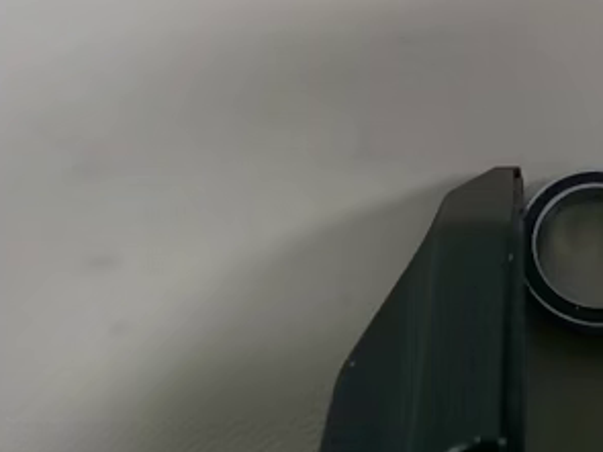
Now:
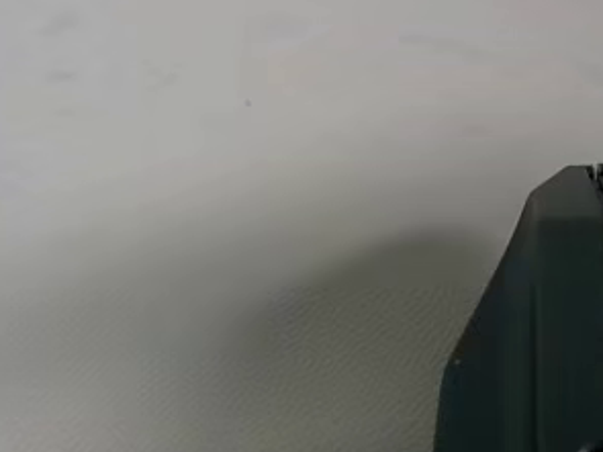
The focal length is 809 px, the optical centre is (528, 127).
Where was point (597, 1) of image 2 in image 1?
out of view
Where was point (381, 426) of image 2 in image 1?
out of view
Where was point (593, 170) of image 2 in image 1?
on the gripper
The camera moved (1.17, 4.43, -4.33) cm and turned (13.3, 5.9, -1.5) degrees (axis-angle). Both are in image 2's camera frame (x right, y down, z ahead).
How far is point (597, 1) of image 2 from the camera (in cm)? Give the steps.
In image 1: out of view, so can't triangulate
Depth: about 15.6 cm
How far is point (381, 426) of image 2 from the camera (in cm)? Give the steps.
In image 1: out of view, so can't triangulate
Depth: about 9.4 cm
